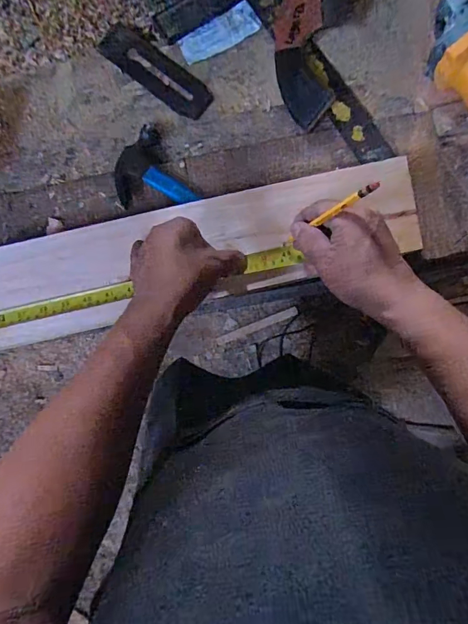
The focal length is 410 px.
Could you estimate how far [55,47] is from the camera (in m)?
0.556

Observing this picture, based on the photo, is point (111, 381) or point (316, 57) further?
point (316, 57)

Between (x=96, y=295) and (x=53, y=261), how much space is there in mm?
65

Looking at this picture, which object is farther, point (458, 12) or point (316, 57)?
point (316, 57)

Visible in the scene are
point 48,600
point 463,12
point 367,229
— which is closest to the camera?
point 48,600

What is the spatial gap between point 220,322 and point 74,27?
2.775 ft

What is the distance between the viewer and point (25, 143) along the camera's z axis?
0.552 metres

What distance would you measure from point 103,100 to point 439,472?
22.19 inches

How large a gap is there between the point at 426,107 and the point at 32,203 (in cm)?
51.7

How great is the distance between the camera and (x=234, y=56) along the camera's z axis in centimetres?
53.8

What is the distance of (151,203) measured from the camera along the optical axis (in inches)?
20.88

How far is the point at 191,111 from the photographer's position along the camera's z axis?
1.755ft

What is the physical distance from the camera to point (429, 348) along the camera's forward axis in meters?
0.344

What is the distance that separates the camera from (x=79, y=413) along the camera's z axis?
0.297m

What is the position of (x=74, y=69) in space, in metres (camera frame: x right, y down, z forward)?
(-0.213, -0.324, 0.552)

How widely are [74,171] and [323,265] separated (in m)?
0.361

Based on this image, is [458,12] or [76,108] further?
[76,108]

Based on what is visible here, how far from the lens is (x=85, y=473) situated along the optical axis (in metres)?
0.292

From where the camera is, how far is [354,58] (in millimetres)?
531

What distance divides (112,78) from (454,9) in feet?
1.358

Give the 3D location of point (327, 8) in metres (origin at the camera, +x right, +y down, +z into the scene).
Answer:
(0.113, -0.364, 0.496)

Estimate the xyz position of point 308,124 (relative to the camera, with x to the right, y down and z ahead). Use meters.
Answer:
(0.094, -0.236, 0.519)

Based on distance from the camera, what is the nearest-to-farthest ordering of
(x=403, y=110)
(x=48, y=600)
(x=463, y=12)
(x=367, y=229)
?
(x=48, y=600) → (x=367, y=229) → (x=463, y=12) → (x=403, y=110)
